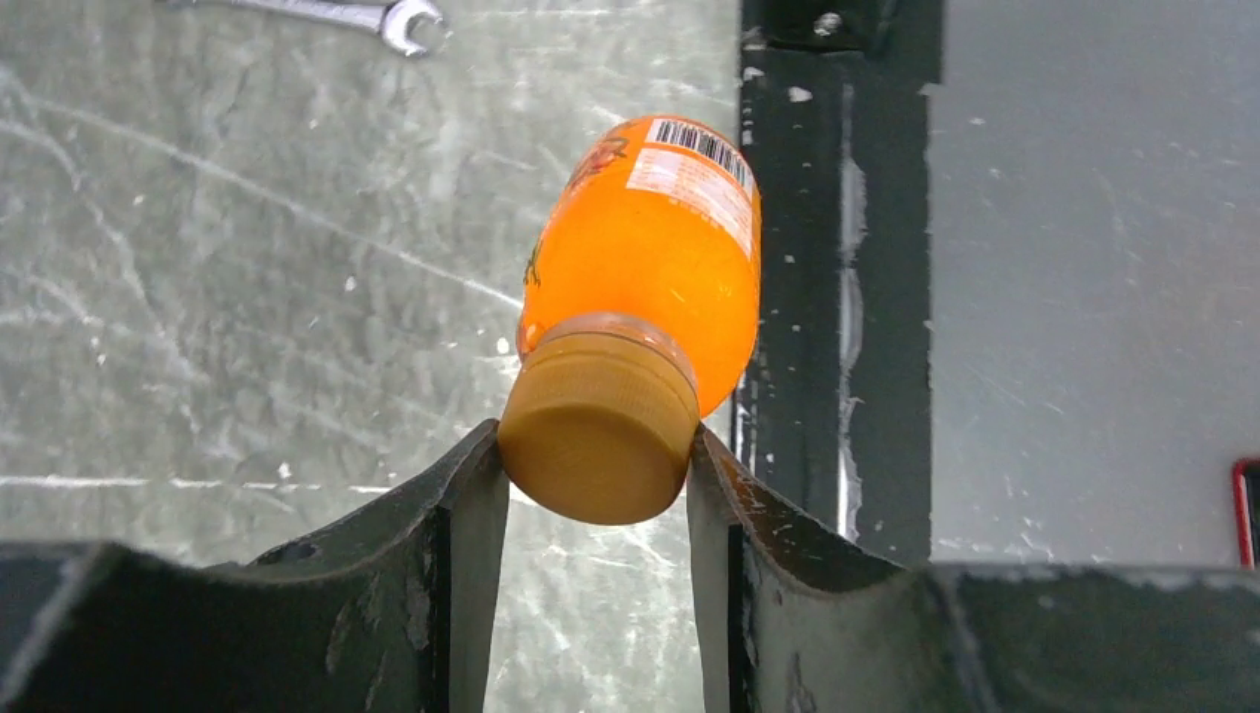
<question>What is the position of the small orange plastic bottle in inches, measured from the camera along the axes x right, y down, z forward?</question>
<answer>(0.1, -0.2, 5.1)</answer>
